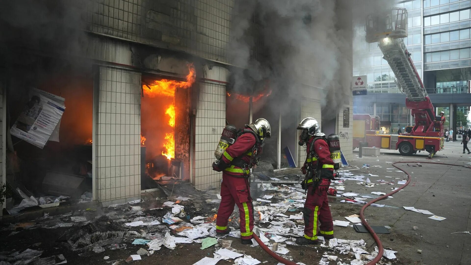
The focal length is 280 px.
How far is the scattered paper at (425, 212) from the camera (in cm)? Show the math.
Edge pixels: (417, 209), (434, 214)
True size ≈ 33.6 cm
Apparent size = √((434 − 417)² + (214 − 209)²) = 18 px
Depth = focal length × true size ÷ apparent size = 280 × 33.6 ÷ 18 = 522.7 cm
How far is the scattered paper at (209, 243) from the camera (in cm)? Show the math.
Edge pixels: (200, 247), (217, 240)
True size ≈ 24.6 cm
Apparent size = √((217 − 200)² + (247 − 240)²) = 18 px
Depth = focal length × true size ÷ apparent size = 280 × 24.6 ÷ 18 = 382.7 cm
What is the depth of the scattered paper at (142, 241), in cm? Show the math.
Edge pixels: (132, 241), (150, 241)
True size ≈ 23.8 cm
Apparent size = 150 − 132 = 18 px
Depth = focal length × true size ÷ apparent size = 280 × 23.8 ÷ 18 = 370.2 cm
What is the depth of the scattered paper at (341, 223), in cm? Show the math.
Edge pixels: (333, 222), (349, 224)
True size ≈ 27.5 cm
Apparent size = √((349 − 333)² + (224 − 222)²) = 16 px
Depth = focal length × true size ÷ apparent size = 280 × 27.5 ÷ 16 = 481.2 cm
